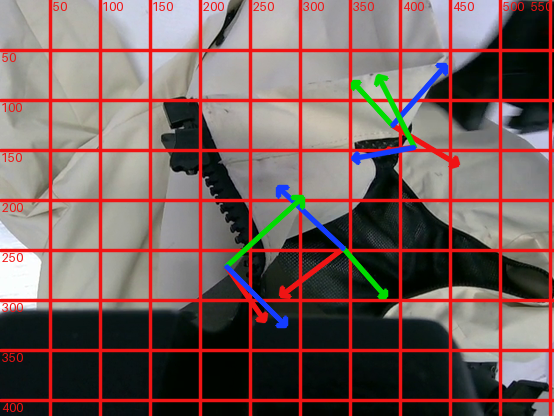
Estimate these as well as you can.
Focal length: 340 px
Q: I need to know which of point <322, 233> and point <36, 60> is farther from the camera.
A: point <322, 233>
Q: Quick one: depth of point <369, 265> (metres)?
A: 0.371 m
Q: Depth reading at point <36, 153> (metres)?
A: 0.244 m
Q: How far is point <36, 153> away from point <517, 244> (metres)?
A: 0.448 m
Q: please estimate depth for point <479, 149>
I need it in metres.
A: 0.347 m
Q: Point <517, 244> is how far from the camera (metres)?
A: 0.353 m
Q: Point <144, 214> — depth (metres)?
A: 0.295 m
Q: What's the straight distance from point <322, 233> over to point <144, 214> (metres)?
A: 0.172 m
